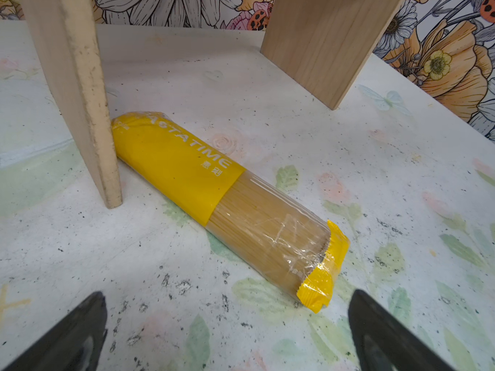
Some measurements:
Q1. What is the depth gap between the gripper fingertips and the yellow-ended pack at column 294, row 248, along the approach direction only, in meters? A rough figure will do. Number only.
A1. 0.10

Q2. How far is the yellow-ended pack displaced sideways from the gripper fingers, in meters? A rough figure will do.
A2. 0.06 right

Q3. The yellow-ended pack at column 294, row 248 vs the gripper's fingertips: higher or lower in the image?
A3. higher

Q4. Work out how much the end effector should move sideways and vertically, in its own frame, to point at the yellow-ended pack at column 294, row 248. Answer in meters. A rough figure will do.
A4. 0.06 right, 0.07 down

